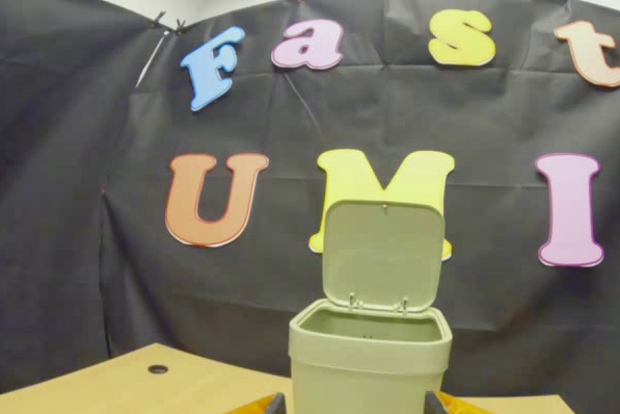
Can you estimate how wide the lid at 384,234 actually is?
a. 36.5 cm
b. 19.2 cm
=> b
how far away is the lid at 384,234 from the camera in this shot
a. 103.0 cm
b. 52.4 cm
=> b
